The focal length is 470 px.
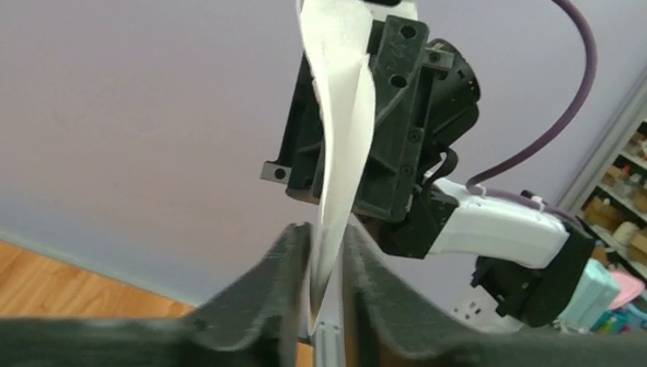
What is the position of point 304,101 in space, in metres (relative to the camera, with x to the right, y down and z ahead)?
(-0.010, -0.044, 0.256)

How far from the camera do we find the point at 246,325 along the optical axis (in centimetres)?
7.3

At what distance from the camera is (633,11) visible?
0.71 meters

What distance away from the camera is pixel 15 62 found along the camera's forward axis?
0.72 m

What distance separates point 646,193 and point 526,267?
4841mm

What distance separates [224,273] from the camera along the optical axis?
0.89 meters

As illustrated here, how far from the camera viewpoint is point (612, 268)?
439.6 centimetres

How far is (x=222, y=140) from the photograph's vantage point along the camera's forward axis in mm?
781

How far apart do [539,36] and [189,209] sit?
63.5cm

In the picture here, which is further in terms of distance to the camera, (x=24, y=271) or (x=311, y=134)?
(x=24, y=271)

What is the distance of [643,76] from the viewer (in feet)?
2.45

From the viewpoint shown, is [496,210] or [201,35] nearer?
[496,210]

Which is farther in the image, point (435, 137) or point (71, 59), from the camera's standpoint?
point (71, 59)

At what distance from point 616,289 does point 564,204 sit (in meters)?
3.02

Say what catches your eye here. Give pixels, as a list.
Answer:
- filter (339, 151)

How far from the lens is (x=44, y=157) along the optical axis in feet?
2.56

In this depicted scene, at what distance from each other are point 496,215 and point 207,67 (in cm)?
49.8

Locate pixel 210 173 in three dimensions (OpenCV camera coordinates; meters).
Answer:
(-0.191, -0.017, 0.803)
